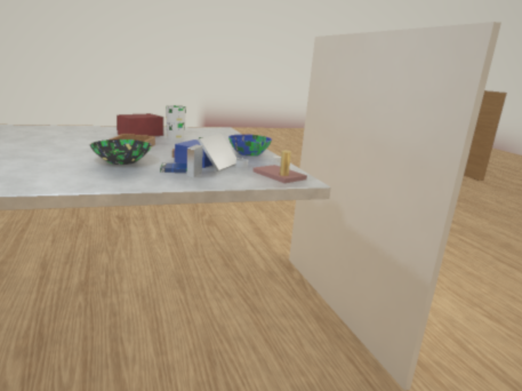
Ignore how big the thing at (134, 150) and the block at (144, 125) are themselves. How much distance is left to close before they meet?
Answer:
Approx. 23 cm
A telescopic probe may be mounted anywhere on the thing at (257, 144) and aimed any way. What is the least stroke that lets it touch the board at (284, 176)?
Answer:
Approx. 12 cm
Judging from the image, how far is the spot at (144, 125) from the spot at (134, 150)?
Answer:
Approx. 29 cm
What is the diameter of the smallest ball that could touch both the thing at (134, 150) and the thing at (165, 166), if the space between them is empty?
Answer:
Approx. 5 cm
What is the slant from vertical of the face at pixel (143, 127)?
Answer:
Approx. 0 degrees
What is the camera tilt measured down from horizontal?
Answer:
Approx. 18 degrees
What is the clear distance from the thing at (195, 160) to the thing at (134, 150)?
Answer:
Approx. 13 cm
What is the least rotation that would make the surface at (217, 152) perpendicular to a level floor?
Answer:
Approx. 41 degrees
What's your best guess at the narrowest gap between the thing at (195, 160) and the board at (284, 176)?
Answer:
Approx. 13 cm
